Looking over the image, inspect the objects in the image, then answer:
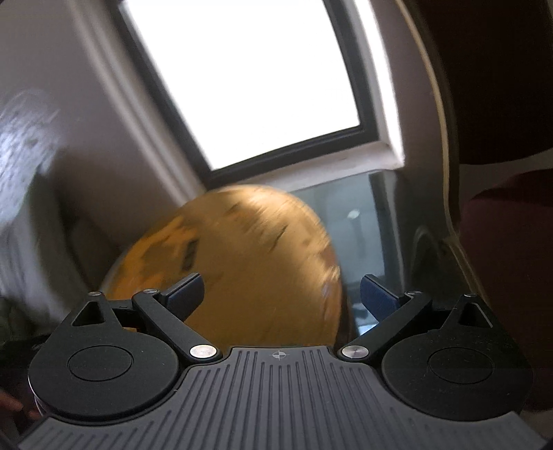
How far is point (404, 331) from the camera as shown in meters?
0.070

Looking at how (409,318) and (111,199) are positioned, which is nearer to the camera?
(409,318)

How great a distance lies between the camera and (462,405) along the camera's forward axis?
3.4cm

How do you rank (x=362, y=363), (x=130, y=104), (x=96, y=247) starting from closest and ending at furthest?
(x=362, y=363)
(x=130, y=104)
(x=96, y=247)

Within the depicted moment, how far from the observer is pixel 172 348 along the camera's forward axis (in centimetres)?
6.3

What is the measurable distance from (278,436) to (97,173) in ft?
2.366

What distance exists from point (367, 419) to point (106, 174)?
712mm

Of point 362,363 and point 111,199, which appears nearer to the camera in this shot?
point 362,363

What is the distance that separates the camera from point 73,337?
0.172ft

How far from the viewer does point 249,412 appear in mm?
41

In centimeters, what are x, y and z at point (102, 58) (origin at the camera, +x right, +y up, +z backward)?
(-39.4, 37.1, -37.3)

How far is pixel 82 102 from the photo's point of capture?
0.415m

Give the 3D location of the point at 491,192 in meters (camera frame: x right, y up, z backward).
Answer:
(0.353, 0.058, -0.324)

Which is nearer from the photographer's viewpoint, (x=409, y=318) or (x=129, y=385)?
(x=129, y=385)

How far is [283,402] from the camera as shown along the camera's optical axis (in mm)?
44

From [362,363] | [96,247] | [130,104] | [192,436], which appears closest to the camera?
[192,436]

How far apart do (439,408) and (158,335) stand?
0.079 meters

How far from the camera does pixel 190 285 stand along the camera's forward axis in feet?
0.379

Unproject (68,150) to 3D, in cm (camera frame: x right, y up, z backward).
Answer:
(-56.2, 20.4, -49.0)

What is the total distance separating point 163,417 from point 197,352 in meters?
0.024

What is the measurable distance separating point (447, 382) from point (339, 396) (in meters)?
0.026

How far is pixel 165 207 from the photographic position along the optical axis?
615 millimetres

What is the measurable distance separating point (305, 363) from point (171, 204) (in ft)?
2.055
